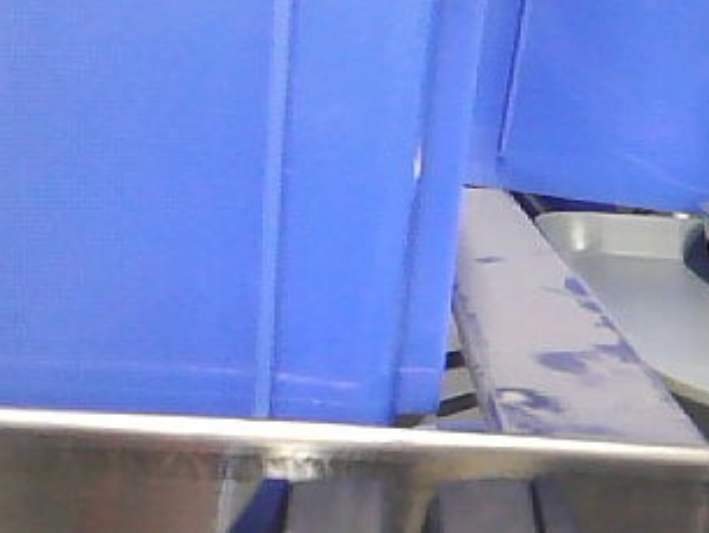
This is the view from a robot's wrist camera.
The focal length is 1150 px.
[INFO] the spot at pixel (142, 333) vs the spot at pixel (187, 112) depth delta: 1.2 inches
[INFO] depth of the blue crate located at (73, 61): 7.6 inches
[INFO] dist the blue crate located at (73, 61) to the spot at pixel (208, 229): 1.6 inches
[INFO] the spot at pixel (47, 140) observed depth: 8.2 inches
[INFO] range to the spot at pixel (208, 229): 8.6 inches
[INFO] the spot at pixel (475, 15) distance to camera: 8.2 inches
